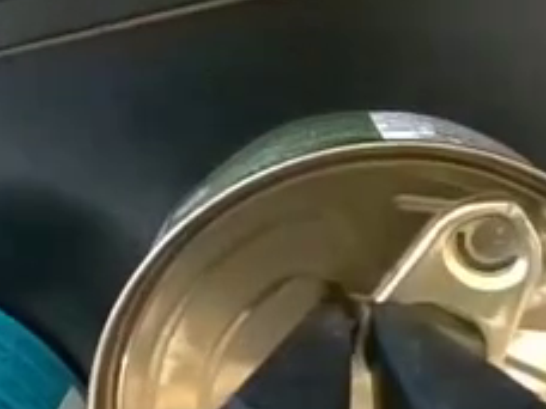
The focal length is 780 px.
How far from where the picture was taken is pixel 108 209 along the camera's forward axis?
14.0 centimetres

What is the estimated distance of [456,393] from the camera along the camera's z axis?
0.076 meters

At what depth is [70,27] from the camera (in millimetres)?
130

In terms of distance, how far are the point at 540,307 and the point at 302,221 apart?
0.118 feet

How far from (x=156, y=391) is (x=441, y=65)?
0.070m

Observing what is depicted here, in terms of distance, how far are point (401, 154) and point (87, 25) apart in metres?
0.061

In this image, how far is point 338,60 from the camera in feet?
0.431

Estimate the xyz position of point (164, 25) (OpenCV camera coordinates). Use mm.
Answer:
(-18, -30, 131)

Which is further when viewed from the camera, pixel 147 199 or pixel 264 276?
pixel 147 199

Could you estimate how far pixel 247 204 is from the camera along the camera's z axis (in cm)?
10.3

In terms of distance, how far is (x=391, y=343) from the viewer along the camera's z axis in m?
0.090

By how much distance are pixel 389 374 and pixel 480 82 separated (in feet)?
0.209

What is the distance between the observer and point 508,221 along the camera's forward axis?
103mm

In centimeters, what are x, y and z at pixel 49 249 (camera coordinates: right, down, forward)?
(-4.1, 0.8, 14.2)

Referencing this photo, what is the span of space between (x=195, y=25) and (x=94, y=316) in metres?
0.057

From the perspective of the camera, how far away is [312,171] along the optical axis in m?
0.101

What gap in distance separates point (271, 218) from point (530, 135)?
56 mm

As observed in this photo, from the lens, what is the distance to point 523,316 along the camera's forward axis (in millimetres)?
109

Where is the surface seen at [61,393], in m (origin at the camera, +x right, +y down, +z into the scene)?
(-0.037, 0.033, 0.136)
